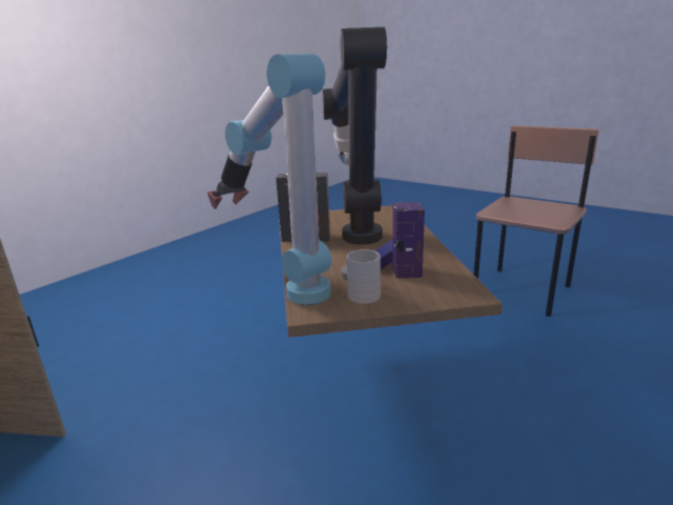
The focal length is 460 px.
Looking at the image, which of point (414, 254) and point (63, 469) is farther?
point (63, 469)

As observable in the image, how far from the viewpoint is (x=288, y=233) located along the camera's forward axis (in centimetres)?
148.7

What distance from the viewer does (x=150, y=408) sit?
1759 mm

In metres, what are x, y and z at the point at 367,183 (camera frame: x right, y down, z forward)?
(0.094, -0.208, 1.391)

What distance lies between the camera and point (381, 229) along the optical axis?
1473 mm

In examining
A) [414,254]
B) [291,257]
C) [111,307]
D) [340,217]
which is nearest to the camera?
[291,257]

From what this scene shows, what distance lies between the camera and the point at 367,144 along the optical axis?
132.1 cm

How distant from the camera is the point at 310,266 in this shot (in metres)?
1.069

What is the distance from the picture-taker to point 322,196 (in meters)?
1.434

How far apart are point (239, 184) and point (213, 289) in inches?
61.13

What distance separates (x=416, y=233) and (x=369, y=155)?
31.3cm

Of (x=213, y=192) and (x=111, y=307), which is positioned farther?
(x=111, y=307)

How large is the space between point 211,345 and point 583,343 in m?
1.681

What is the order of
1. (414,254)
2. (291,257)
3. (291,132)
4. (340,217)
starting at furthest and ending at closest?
(340,217) → (414,254) → (291,257) → (291,132)

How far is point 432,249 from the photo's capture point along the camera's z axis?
54.66 inches

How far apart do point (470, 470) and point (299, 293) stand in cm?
84.9

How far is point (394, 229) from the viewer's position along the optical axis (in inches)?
47.05

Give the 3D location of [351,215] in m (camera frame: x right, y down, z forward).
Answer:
(0.048, -0.119, 1.460)

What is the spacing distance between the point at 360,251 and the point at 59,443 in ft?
4.334

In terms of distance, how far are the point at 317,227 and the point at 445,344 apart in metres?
1.240

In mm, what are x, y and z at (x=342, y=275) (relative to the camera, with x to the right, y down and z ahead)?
(15, 60, 1223)

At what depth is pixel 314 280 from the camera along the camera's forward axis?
1103 millimetres
